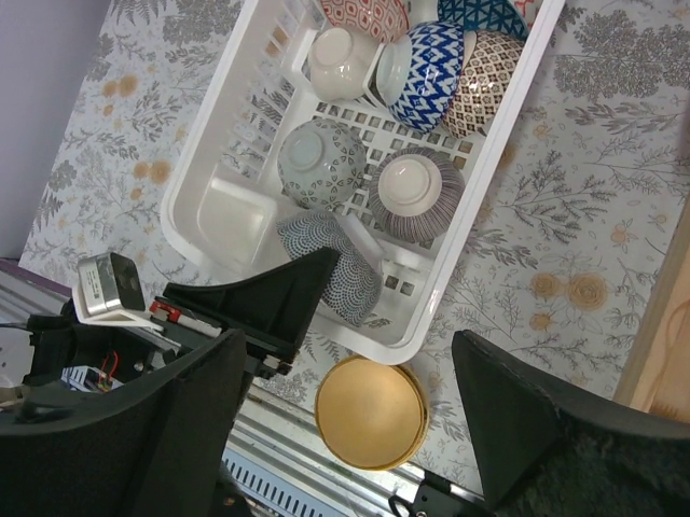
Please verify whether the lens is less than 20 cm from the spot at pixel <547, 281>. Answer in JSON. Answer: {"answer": false}
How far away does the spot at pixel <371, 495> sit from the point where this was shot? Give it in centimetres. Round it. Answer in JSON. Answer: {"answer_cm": 49}
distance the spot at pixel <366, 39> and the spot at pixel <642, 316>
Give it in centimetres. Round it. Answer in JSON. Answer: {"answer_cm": 43}
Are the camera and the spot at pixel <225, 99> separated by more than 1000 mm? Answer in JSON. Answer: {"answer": false}
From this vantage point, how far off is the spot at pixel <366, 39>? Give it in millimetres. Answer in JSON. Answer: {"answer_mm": 497}
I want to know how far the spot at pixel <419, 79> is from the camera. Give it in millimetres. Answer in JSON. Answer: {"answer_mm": 410}
